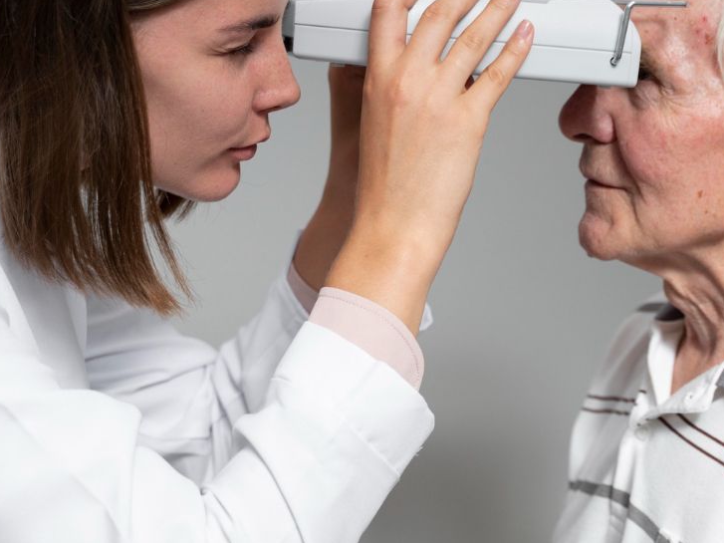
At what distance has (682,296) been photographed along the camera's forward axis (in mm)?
1219

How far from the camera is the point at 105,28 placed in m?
1.02

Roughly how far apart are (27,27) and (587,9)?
429 mm

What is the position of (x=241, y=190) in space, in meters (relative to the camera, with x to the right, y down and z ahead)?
(-0.16, -0.11, 1.88)

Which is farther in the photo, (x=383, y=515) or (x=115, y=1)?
(x=383, y=515)

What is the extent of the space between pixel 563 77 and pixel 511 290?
3.09 feet

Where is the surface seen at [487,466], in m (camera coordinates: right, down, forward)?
(0.19, 0.29, 2.03)

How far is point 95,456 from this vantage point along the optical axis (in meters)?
0.88

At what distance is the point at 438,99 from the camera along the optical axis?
98 cm

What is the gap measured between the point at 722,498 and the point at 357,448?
0.34 m

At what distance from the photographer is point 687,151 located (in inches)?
44.7

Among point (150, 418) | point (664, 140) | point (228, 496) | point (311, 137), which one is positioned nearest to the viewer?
point (228, 496)

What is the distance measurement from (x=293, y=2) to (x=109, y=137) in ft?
0.73

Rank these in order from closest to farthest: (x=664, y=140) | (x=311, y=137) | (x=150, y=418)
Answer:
1. (x=664, y=140)
2. (x=150, y=418)
3. (x=311, y=137)

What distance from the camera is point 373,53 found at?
102cm

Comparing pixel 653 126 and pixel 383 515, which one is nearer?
pixel 653 126

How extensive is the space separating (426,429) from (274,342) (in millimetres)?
456

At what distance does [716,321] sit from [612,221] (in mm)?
132

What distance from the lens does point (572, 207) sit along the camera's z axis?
6.59 feet

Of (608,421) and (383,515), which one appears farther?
(383,515)

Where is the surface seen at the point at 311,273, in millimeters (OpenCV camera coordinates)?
(-51, 2, 1391)

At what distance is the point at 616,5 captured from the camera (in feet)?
3.63

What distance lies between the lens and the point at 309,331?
3.10 ft
